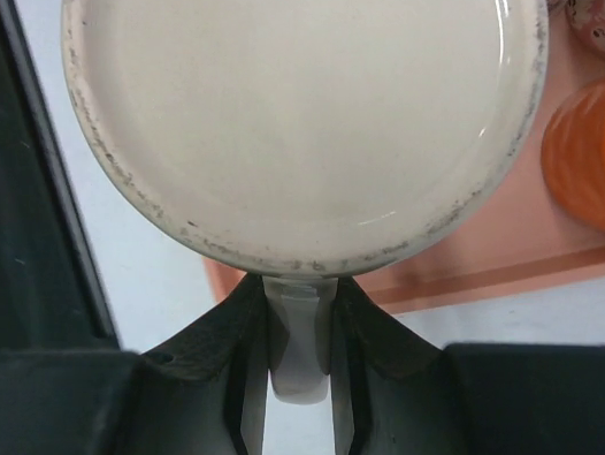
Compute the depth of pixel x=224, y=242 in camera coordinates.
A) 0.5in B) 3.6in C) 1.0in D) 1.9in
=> B
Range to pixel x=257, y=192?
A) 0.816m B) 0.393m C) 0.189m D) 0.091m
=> D
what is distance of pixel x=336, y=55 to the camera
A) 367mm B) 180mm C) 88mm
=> C
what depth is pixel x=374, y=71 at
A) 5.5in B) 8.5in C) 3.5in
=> C
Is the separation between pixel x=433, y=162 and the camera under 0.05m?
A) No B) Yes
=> A
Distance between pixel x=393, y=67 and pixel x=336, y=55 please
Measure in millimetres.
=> 11mm
